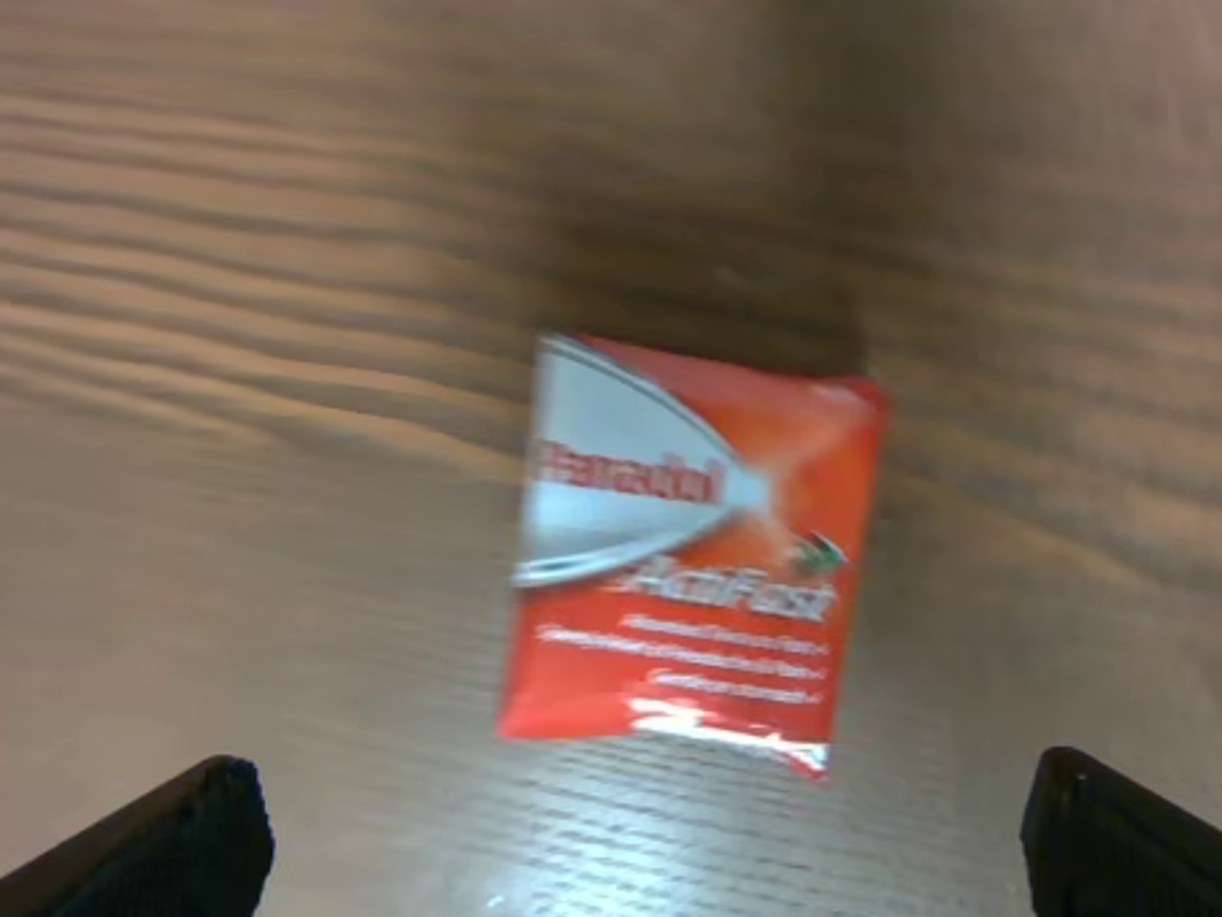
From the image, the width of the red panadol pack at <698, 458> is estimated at 6.7 centimeters.
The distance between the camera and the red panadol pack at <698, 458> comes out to 17.6 centimeters.
